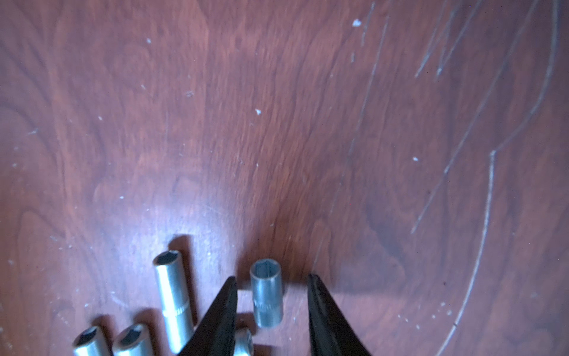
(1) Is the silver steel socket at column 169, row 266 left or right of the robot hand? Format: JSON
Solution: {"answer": "left"}
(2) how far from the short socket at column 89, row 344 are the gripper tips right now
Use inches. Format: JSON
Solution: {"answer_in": 3.8}
